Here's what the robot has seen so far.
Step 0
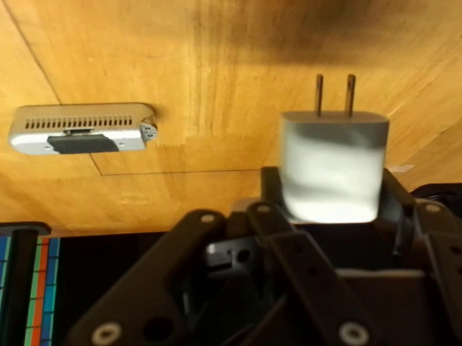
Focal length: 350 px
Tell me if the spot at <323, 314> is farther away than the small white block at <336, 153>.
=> No.
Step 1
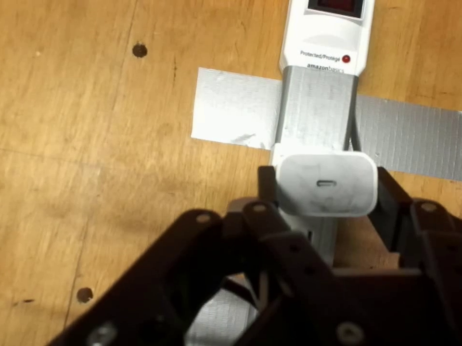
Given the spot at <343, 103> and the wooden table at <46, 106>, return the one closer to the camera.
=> That's the spot at <343, 103>.
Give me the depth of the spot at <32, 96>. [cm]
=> Estimated at 23.9 cm.
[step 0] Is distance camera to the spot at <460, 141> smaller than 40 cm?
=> Yes.
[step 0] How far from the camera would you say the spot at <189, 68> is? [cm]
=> Roughly 21.1 cm from the viewpoint.
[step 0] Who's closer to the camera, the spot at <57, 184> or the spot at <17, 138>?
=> The spot at <17, 138>, by the look of it.
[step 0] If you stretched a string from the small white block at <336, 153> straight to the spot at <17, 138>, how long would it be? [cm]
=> roughly 19.5 cm
